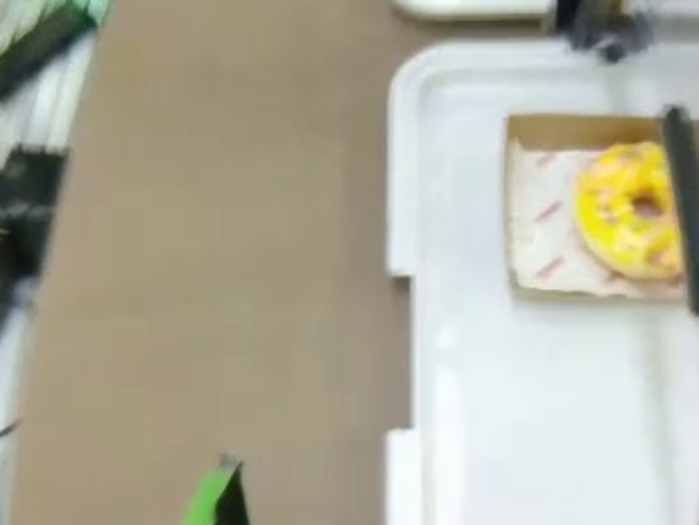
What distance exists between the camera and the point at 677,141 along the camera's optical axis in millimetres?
325

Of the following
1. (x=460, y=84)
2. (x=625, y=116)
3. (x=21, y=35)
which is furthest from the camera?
(x=21, y=35)

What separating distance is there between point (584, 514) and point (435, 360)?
0.13 meters

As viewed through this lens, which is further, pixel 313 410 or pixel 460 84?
pixel 460 84

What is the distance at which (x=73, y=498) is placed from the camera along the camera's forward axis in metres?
0.50

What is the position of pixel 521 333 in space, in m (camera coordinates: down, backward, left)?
(0.044, -0.494, -0.105)

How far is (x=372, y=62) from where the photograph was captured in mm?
610

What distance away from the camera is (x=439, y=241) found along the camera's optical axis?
1.730 feet

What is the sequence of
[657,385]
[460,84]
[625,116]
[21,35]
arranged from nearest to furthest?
[657,385]
[625,116]
[460,84]
[21,35]

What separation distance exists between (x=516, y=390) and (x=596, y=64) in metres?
0.25

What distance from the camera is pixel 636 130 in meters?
0.53

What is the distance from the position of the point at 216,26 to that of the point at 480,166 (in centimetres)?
25.9

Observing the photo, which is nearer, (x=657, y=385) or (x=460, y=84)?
(x=657, y=385)

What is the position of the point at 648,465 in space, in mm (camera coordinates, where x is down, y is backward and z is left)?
(119, -449, -173)

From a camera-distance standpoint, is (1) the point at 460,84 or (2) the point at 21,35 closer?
(1) the point at 460,84

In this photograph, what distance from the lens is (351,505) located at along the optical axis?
1.553 ft

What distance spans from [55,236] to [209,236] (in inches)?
4.79

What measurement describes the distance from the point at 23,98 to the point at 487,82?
534mm

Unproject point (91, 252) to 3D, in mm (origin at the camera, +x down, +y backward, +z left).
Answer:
(-7, -571, 186)

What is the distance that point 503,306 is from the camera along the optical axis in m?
0.50

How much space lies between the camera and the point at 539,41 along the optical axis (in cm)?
59.3

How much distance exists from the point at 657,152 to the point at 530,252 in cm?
10.9

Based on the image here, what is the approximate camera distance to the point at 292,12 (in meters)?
0.65
